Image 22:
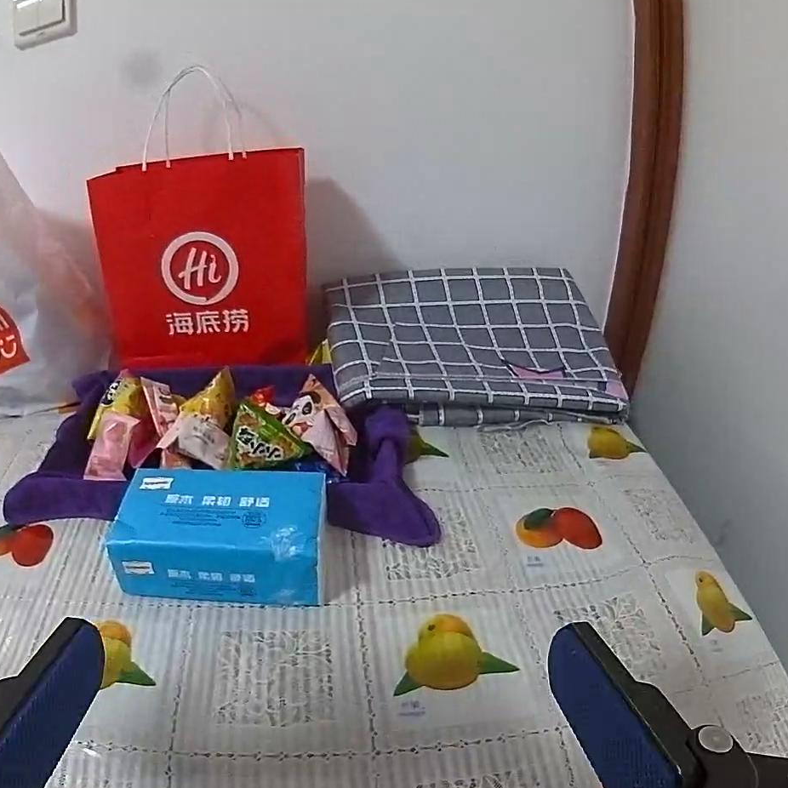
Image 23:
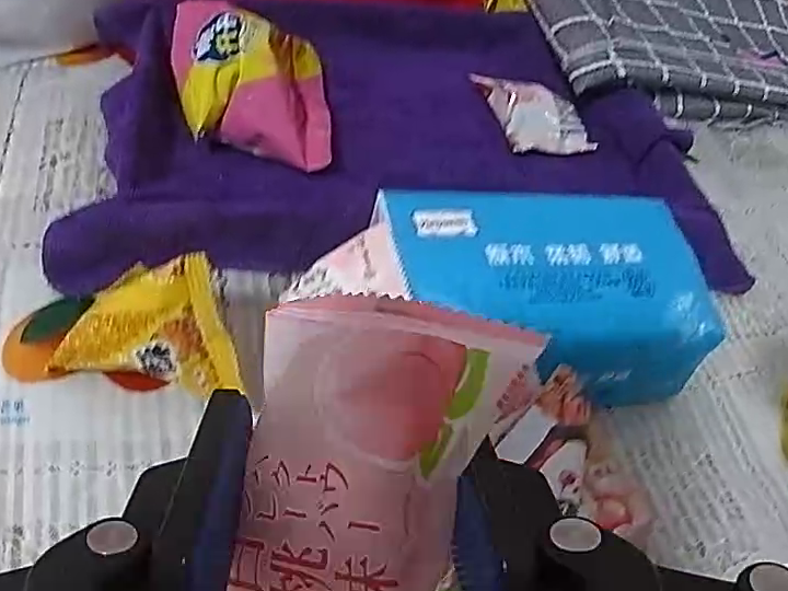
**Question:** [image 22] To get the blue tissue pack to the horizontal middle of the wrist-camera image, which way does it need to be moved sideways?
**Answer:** right

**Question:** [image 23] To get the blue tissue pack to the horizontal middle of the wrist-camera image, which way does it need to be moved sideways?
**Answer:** left

